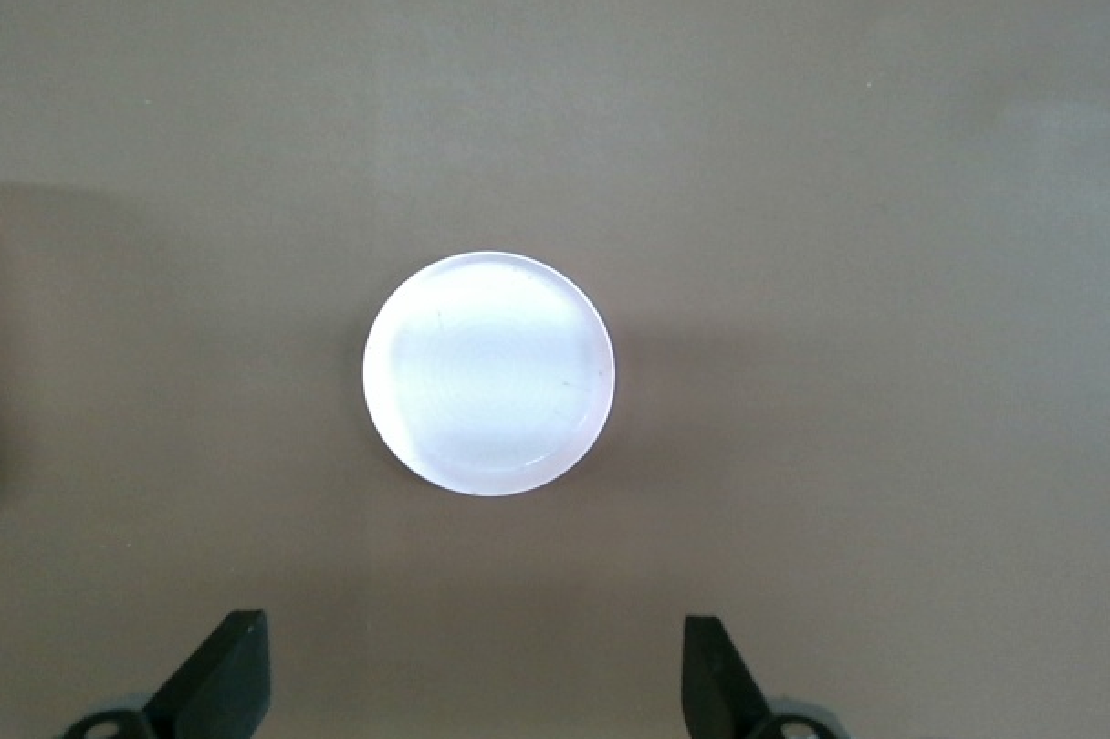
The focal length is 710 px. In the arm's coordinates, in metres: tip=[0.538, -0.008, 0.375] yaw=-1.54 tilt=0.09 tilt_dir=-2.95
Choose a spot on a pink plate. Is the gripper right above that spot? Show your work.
Pink plate: at (488, 374)
Spot straight below the gripper: (503, 355)
Gap right in the image ≈ -0.012 m
Gap up in the image ≈ -0.015 m
Image right, in the arm's axes = (cos(yaw), sin(yaw)) = (cos(-1.54), sin(-1.54)) = (0.031, -1.000)
Image up, in the arm's axes = (-sin(yaw), cos(yaw)) = (1.000, 0.031)
Move = gap right × image right + gap up × image up = -0.012 × (0.031, -1.000) + (-0.015) × (1.000, 0.031) = (-0.015, 0.012) m
Goal = tip + move = (0.538, -0.008) + (-0.015, 0.012) = (0.523, 0.004) m
Distance to move = √((-0.015)² + 0.012²) = 0.019 m
Lined up (within 0.02 m)? 0.019 < 0.02, so yes
